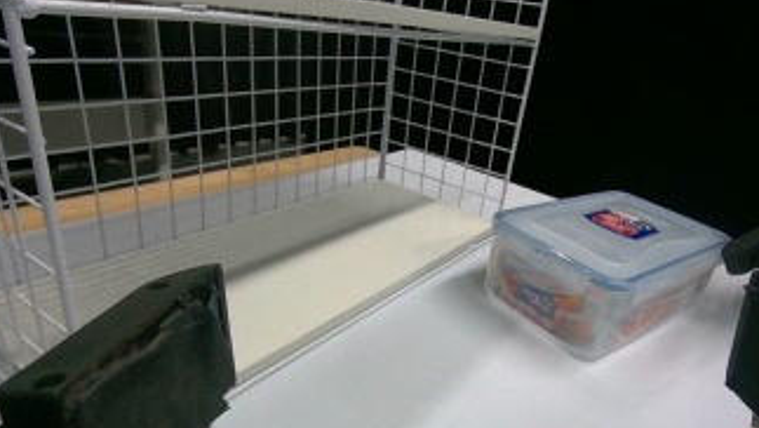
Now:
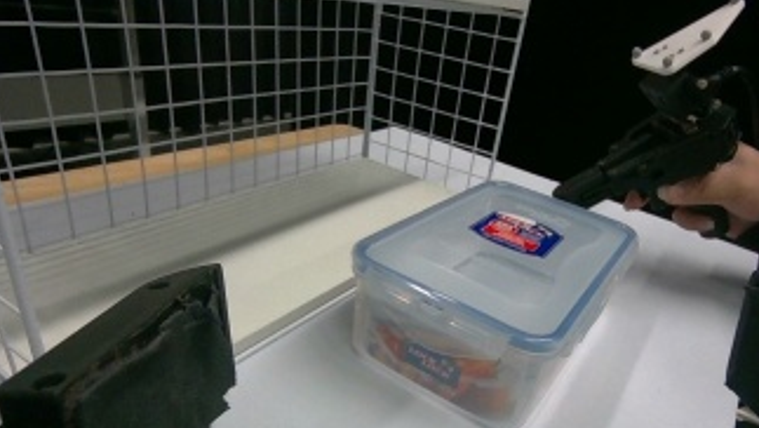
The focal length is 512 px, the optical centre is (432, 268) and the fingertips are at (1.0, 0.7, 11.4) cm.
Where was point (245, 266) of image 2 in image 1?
[270, 285]
